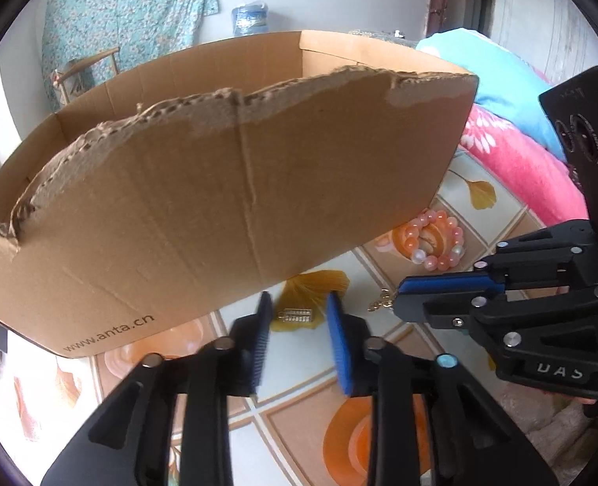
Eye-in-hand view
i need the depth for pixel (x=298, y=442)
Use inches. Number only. 3.4
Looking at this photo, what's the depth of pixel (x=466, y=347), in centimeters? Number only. 10.8
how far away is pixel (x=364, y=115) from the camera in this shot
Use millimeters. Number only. 74
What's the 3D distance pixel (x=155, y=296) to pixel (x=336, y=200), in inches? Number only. 3.7
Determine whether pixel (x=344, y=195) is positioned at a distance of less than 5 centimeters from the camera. No
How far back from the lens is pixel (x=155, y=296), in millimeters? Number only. 94
